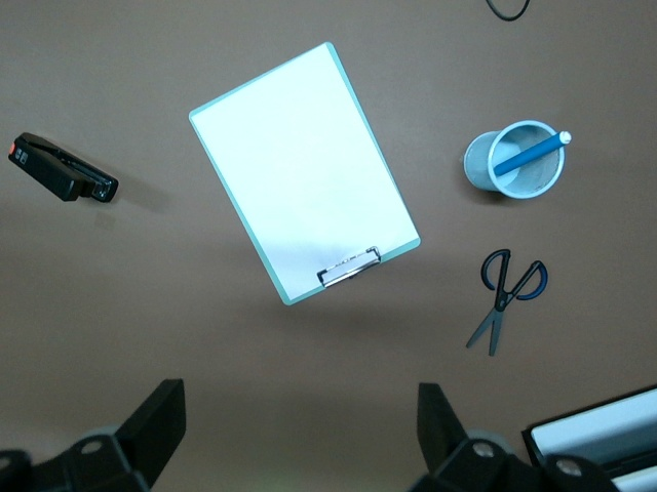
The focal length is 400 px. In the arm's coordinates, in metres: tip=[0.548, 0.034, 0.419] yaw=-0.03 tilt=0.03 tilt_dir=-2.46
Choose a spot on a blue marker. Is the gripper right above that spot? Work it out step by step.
Blue marker: at (562, 138)
Where the gripper would land: (326, 250)
Error right in the picture ≈ 0.268 m
Error up in the picture ≈ 0.140 m
Picture right, in the arm's axes = (cos(yaw), sin(yaw)) = (cos(-0.03), sin(-0.03)) = (1.000, -0.030)
Picture up, in the arm's axes = (-sin(yaw), cos(yaw)) = (0.030, 1.000)
Move = error right × picture right + error up × picture up = 0.268 × (1.000, -0.030) + 0.140 × (0.030, 1.000) = (0.272, 0.132) m
New position = tip + move = (0.548, 0.034) + (0.272, 0.132) = (0.820, 0.166) m
Distance to move = √(0.272² + 0.132²) = 0.302 m
Lined up (within 0.02 m)? 0.302 ≥ 0.02, so no
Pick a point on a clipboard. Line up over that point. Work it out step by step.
Clipboard: at (288, 140)
Where the gripper would land: (326, 250)
Error right in the picture ≈ -0.050 m
Error up in the picture ≈ 0.157 m
Picture right, in the arm's axes = (cos(yaw), sin(yaw)) = (cos(-0.03), sin(-0.03)) = (1.000, -0.030)
Picture up, in the arm's axes = (-sin(yaw), cos(yaw)) = (0.030, 1.000)
Move = error right × picture right + error up × picture up = -0.050 × (1.000, -0.030) + 0.157 × (0.030, 1.000) = (-0.045, 0.159) m
New position = tip + move = (0.548, 0.034) + (-0.045, 0.159) = (0.503, 0.193) m
Distance to move = √((-0.045)² + 0.159²) = 0.165 m
Lined up before moving (within 0.02 m)? 0.165 ≥ 0.02, so no
